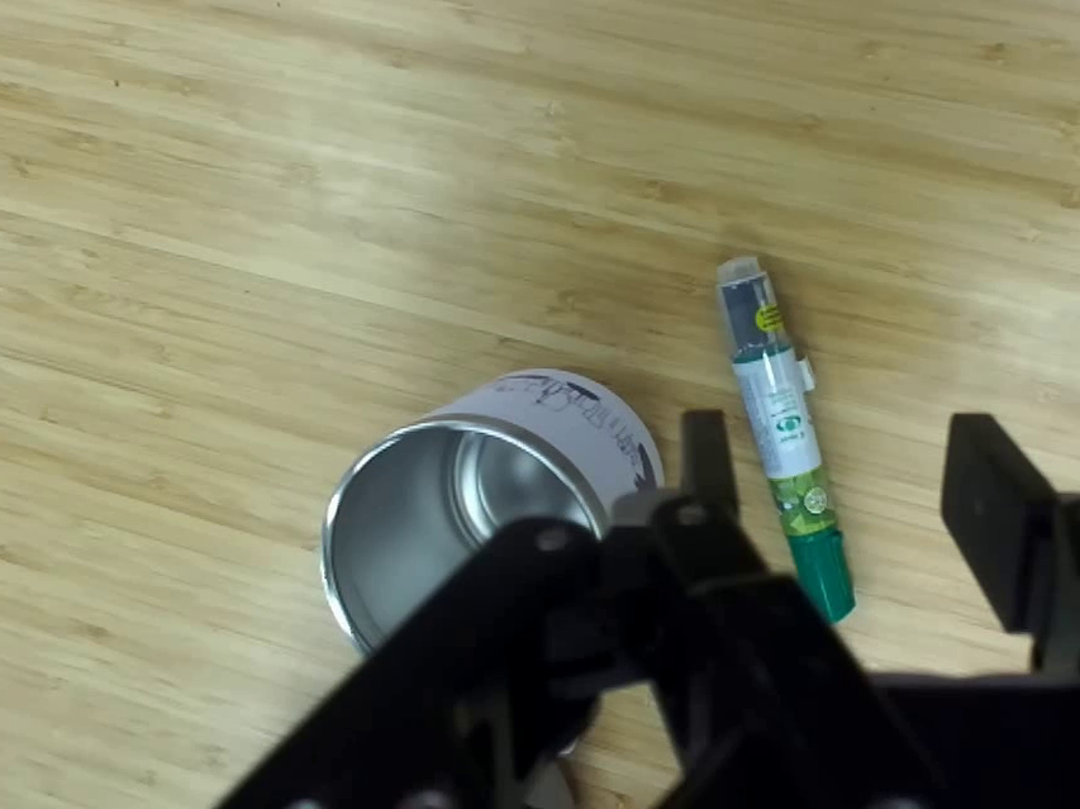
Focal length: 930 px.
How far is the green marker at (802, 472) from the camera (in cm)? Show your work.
Actual size ≈ 12.8 cm
Edges: (738, 259), (845, 614)
Size in pixels = √((845 - 738)² + (614 - 259)²) = 371 px
Depth = focal length × actual size / size in pixels = 930 × 12.8 / 371 = 32.1 cm
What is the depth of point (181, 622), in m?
0.387
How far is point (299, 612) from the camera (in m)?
0.376
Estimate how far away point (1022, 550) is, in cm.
13.5
